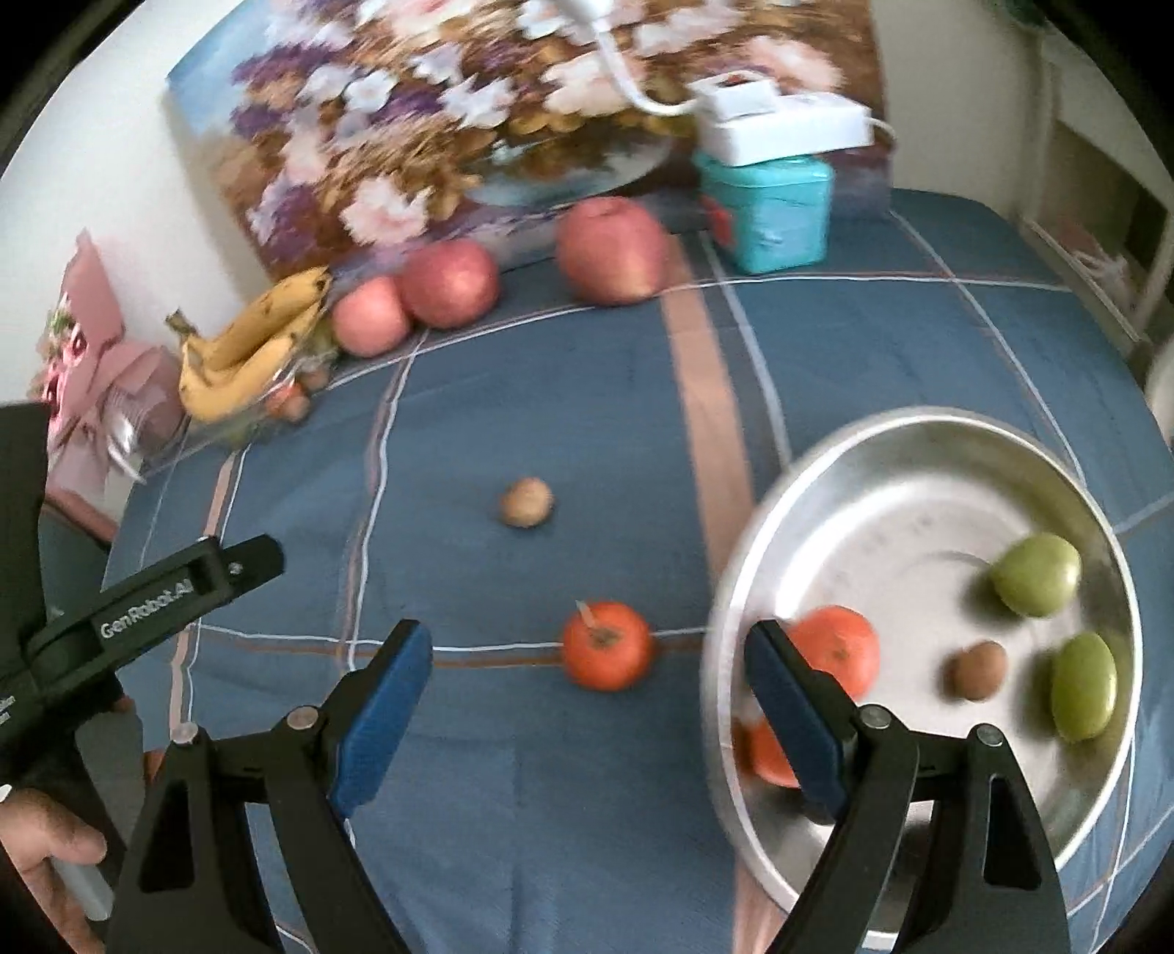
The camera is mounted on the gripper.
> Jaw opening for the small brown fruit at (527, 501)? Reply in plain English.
2.5 centimeters, roughly.
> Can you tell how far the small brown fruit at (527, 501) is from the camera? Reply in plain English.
Somewhere near 20.9 centimeters.
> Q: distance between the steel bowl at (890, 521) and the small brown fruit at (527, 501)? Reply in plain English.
I'd say 17.1 centimeters.
